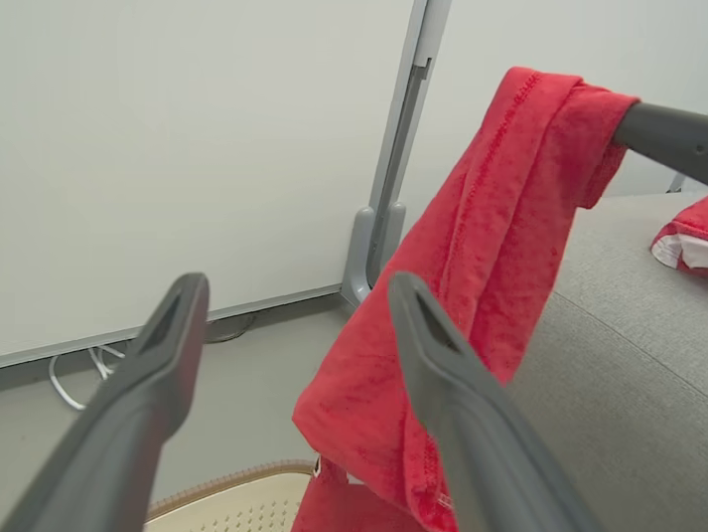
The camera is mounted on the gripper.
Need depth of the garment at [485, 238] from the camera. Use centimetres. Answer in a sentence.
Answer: Looking through the camera, the garment at [485, 238] is about 22.7 centimetres away.
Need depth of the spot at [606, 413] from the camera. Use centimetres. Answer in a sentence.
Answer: Looking through the camera, the spot at [606, 413] is about 46.5 centimetres away.
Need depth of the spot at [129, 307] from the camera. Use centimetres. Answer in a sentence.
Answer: Looking through the camera, the spot at [129, 307] is about 70.3 centimetres away.
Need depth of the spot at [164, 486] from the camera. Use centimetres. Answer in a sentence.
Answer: Looking through the camera, the spot at [164, 486] is about 60.2 centimetres away.
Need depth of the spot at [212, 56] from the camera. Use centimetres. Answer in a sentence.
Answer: Looking through the camera, the spot at [212, 56] is about 59.1 centimetres away.
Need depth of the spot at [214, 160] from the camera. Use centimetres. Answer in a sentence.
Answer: Looking through the camera, the spot at [214, 160] is about 66.5 centimetres away.
